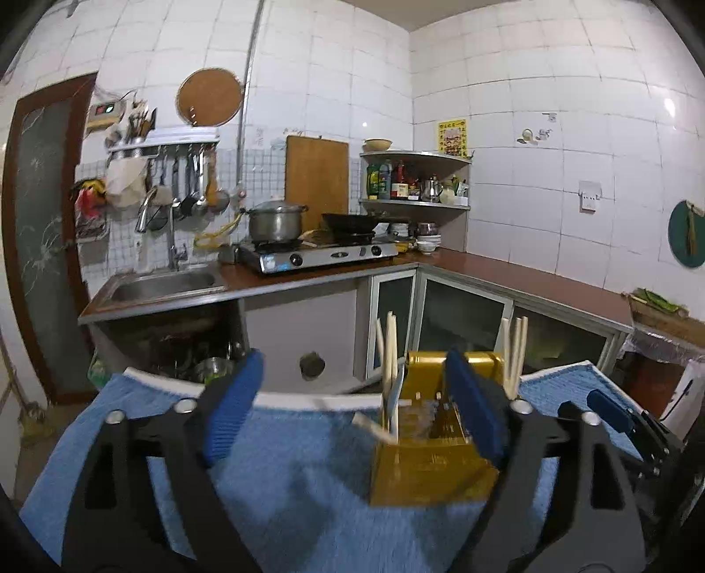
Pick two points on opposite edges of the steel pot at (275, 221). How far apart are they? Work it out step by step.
Physical size ≈ 22.8 cm
Edges: (249, 221), (301, 221)
Apparent size = 301 - 249 = 52 px
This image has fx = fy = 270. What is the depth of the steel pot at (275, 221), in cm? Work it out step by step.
Distance = focal length · physical size / apparent size = 270 · 22.8 / 52 = 118.4 cm
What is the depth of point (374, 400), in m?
0.410
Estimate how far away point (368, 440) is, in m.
0.329
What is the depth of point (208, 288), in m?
0.899
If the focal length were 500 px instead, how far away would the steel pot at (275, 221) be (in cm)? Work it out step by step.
Distance = focal length · physical size / apparent size = 500 · 22.8 / 52 = 219.2 cm
